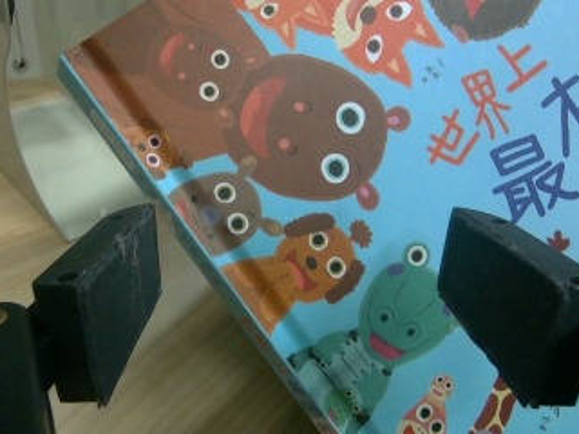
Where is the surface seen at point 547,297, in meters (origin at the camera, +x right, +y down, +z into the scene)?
(0.042, 0.013, 0.066)

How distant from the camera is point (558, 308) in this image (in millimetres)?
64

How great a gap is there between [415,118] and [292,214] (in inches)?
1.99

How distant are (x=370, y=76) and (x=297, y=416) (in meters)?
0.15

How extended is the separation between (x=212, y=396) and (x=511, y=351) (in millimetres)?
135

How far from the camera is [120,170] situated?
0.27 meters

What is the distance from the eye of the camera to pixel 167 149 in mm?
131

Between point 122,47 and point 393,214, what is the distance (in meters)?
0.11

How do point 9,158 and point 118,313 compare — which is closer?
point 118,313

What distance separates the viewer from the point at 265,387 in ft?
0.60

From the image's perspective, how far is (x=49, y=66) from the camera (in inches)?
10.89

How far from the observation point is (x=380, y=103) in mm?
124

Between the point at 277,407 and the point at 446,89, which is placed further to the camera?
the point at 277,407

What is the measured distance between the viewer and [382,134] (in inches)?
4.98

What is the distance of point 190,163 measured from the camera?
13.2cm

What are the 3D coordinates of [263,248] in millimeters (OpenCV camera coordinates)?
(-9, 11, 131)

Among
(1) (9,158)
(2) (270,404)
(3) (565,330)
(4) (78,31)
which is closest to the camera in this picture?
(3) (565,330)

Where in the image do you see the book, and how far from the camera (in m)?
[386,136], 0.127 m
